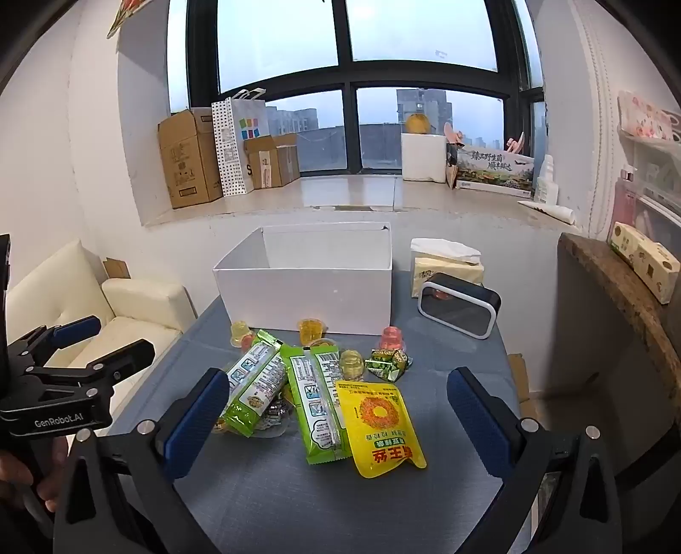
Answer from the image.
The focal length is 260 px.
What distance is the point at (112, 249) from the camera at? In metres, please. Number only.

0.896

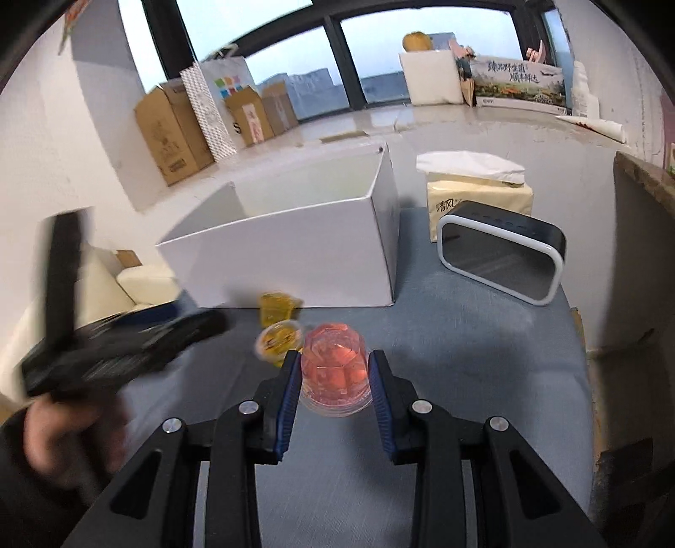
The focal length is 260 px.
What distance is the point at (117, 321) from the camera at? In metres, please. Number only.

0.167

